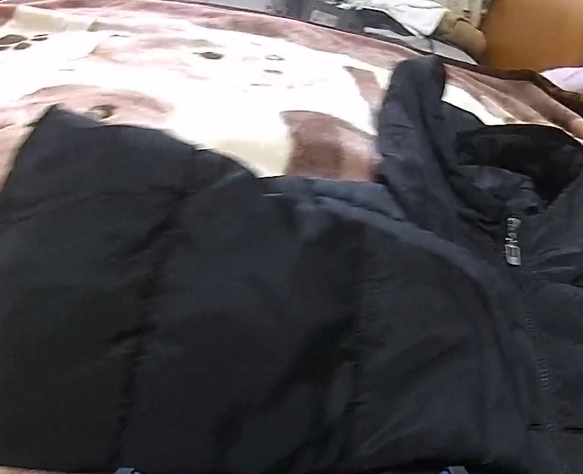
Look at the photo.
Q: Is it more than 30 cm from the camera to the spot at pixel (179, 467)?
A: no
